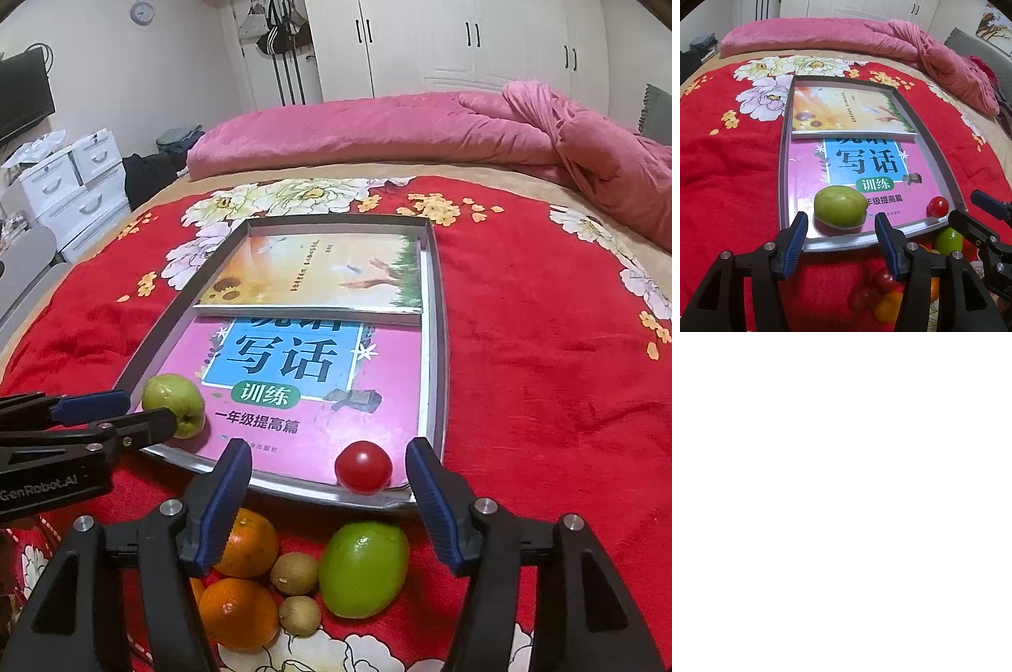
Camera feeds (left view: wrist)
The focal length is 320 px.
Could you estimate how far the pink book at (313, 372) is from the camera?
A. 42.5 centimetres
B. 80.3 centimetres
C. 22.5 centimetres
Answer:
C
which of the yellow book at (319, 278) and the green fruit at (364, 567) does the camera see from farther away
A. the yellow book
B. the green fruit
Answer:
A
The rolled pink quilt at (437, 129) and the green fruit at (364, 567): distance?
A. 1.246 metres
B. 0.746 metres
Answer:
B
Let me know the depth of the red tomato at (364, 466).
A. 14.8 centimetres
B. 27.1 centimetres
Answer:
A
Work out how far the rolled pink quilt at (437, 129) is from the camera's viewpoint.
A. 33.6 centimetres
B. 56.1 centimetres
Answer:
B
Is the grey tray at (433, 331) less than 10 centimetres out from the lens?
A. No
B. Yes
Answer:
A
